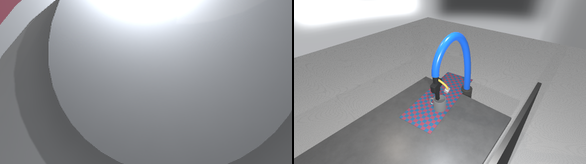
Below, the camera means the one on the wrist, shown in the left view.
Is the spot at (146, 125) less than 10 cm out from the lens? No.
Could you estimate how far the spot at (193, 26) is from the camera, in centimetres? Approximately 15.6 cm.
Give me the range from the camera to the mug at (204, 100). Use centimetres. Approximately 16.4 cm.
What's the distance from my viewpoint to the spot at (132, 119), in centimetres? Approximately 16.6 cm.
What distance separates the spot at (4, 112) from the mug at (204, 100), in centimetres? Approximately 7.7 cm.
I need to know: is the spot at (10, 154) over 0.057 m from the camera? Yes.
